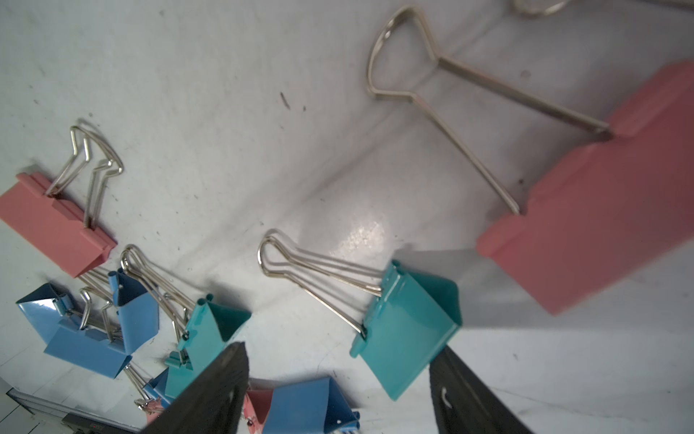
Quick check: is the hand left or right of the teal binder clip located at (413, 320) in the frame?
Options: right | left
left
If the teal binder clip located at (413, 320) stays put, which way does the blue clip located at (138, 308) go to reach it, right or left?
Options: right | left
right
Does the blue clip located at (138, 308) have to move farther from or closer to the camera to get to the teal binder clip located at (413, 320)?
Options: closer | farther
closer
